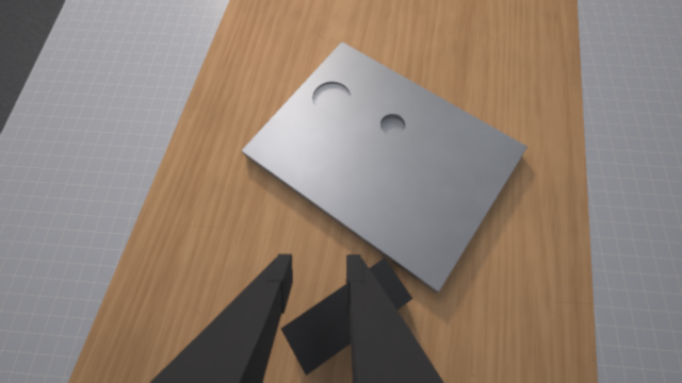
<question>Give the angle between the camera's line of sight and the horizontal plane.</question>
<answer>71 degrees</answer>
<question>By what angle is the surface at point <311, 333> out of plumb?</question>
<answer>90 degrees</answer>
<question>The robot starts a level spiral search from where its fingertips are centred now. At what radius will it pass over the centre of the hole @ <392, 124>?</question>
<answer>0.13m</answer>
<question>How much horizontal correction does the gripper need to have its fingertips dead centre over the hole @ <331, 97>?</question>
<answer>0.15m</answer>
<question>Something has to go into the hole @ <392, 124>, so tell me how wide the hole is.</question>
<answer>0.02m</answer>
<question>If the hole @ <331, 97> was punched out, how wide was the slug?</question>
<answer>0.03m</answer>
